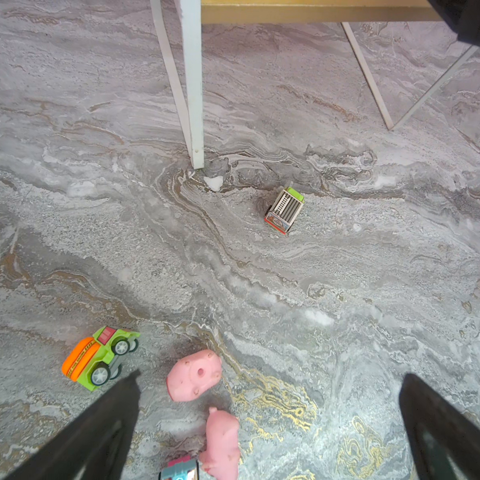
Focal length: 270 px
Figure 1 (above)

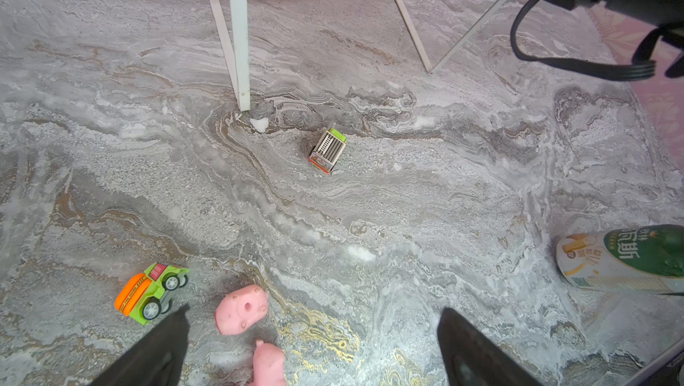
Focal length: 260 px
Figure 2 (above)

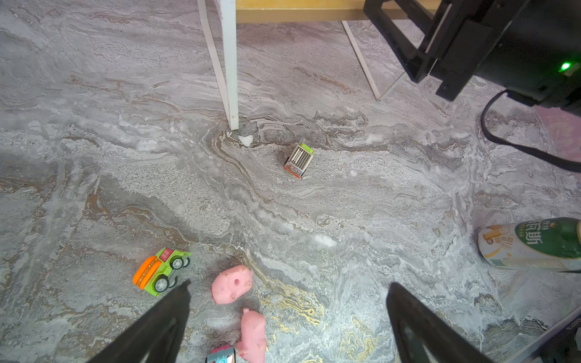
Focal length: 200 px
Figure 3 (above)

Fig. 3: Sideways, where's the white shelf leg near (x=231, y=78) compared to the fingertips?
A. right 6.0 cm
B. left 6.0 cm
B
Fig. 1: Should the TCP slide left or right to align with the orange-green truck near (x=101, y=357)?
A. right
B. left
B
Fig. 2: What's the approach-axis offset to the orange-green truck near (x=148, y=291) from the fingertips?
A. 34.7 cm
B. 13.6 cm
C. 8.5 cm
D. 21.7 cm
C
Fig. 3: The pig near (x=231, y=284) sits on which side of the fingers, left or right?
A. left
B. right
A
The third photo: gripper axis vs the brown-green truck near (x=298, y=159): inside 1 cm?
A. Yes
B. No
B
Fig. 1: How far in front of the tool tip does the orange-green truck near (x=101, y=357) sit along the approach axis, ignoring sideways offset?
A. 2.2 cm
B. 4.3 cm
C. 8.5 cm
C
